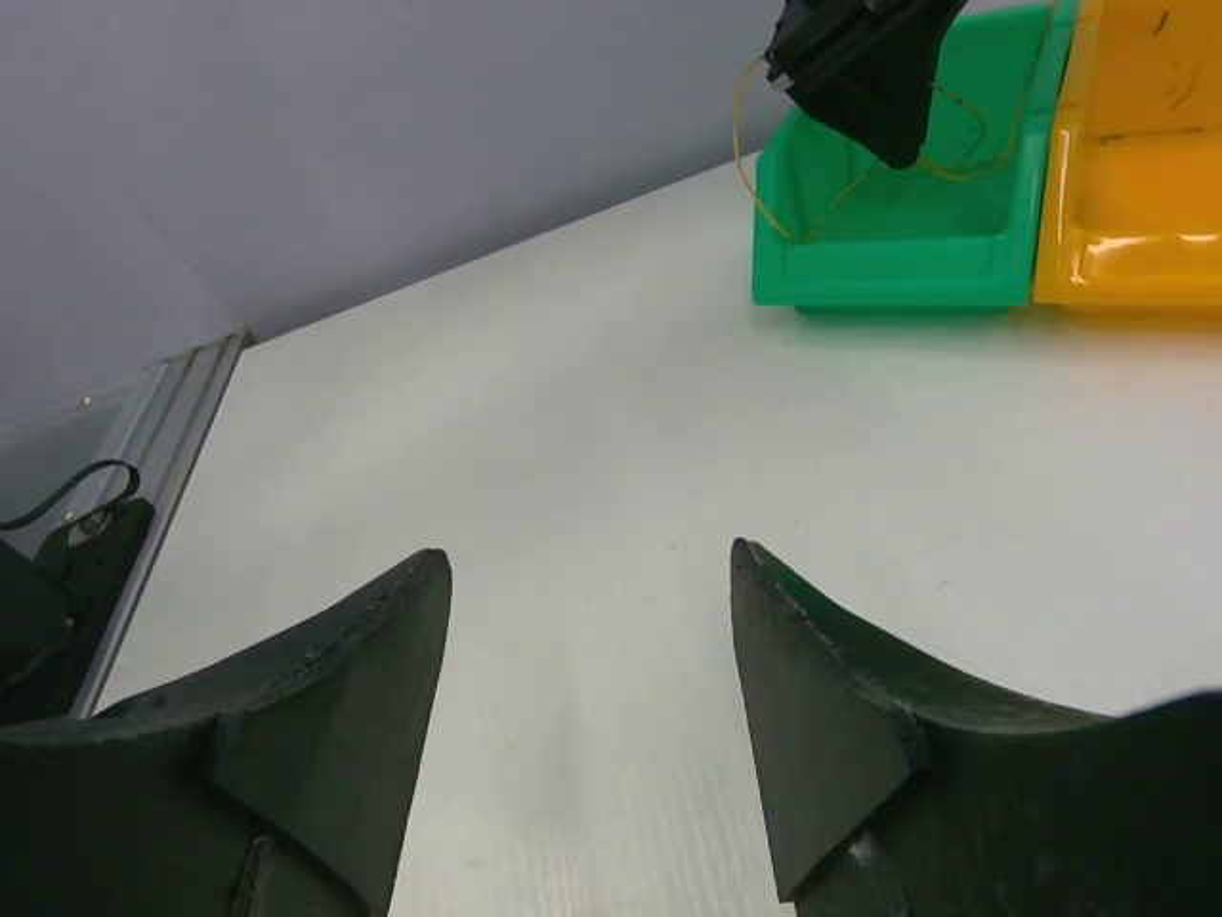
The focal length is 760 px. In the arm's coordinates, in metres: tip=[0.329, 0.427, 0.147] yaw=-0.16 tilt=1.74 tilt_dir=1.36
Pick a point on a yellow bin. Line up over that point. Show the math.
Yellow bin: at (1096, 237)
Going straight down, the gripper lands at: (710, 830)
Error right in the picture ≈ 0.184 m
Error up in the picture ≈ 0.177 m
Picture right, in the arm's axes = (cos(yaw), sin(yaw)) = (cos(-0.16), sin(-0.16)) = (0.987, -0.159)
Picture up, in the arm's axes = (-sin(yaw), cos(yaw)) = (0.159, 0.987)
Move = error right · picture right + error up · picture up = 0.184 · (0.987, -0.159) + 0.177 · (0.159, 0.987) = (0.210, 0.145) m
New position = tip + move = (0.329, 0.427) + (0.210, 0.145) = (0.539, 0.572) m
Distance to move = √(0.210² + 0.145²) = 0.255 m
Lined up before the move (within 0.02 m)? 0.255 ≥ 0.02, so no
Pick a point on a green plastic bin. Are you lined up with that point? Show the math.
Green plastic bin: at (940, 258)
Going straight down, the gripper lands at: (710, 830)
Error right in the picture ≈ 0.132 m
Error up in the picture ≈ 0.199 m
Picture right, in the arm's axes = (cos(yaw), sin(yaw)) = (cos(-0.16), sin(-0.16)) = (0.987, -0.159)
Picture up, in the arm's axes = (-sin(yaw), cos(yaw)) = (0.159, 0.987)
Move = error right · picture right + error up · picture up = 0.132 · (0.987, -0.159) + 0.199 · (0.159, 0.987) = (0.162, 0.175) m
New position = tip + move = (0.329, 0.427) + (0.162, 0.175) = (0.491, 0.602) m
Distance to move = √(0.162² + 0.175²) = 0.238 m
Lined up (within 0.02 m)? 0.238 ≥ 0.02, so no
